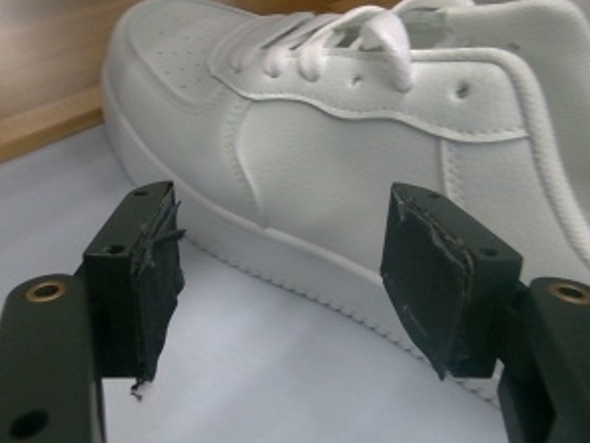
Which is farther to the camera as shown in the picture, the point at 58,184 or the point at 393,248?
the point at 58,184

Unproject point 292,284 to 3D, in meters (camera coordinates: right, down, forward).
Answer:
(-0.002, 0.026, 0.178)

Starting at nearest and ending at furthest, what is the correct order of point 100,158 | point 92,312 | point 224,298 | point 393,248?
1. point 92,312
2. point 393,248
3. point 224,298
4. point 100,158

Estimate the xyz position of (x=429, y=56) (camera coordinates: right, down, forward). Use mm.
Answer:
(37, -45, 123)

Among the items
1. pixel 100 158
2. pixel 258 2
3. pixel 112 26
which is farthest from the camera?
pixel 258 2

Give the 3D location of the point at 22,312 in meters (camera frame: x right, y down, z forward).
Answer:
(-0.043, 0.014, 0.065)

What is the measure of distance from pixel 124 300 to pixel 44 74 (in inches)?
8.98

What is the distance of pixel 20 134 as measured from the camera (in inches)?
8.02

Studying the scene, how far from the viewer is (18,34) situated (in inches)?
10.38

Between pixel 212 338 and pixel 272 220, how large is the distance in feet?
0.170

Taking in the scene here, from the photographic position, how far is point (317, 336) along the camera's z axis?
0.570 feet

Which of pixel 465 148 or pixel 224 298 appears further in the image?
pixel 224 298

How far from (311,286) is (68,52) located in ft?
0.707

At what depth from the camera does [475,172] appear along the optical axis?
0.120 m

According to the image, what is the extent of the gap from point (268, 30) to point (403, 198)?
0.340ft

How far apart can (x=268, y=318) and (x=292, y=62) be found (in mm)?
97

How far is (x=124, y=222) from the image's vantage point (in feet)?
0.278

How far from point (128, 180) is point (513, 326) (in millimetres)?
181

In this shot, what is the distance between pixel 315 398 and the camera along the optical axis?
15.9 cm

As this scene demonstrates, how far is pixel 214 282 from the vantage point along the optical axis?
18.1 centimetres

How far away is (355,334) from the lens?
17.7 centimetres

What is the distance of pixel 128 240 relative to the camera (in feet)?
0.256

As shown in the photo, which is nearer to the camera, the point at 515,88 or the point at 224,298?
the point at 515,88
